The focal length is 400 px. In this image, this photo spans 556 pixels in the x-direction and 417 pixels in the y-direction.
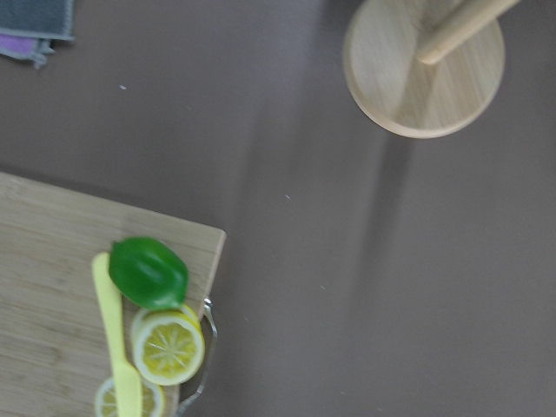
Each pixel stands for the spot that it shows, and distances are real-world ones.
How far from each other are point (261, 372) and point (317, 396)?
58 millimetres

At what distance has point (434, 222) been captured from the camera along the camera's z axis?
0.378 m

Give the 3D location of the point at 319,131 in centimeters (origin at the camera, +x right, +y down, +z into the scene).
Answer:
(3.7, -7.0, 37.3)

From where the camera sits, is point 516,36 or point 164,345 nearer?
point 164,345

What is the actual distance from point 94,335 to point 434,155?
34.8 cm

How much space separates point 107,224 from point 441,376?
0.338 m

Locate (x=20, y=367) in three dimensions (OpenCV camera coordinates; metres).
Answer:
(-0.225, 0.139, 0.348)

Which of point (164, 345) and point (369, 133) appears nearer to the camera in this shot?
point (164, 345)

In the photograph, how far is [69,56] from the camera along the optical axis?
0.363 metres

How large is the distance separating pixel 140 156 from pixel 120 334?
15.7 cm

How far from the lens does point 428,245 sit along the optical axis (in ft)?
1.240

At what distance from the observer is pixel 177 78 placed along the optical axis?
0.368 metres

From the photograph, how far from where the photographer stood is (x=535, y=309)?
38.3 cm

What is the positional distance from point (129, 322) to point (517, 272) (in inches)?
14.16

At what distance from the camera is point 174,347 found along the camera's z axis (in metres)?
0.336

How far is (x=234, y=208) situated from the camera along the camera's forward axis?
37.0 centimetres

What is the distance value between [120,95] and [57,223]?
12.6 cm

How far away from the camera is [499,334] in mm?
382

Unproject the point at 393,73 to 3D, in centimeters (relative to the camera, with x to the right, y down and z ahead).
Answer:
(10.4, -12.1, 36.4)

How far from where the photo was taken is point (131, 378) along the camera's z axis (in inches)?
13.46
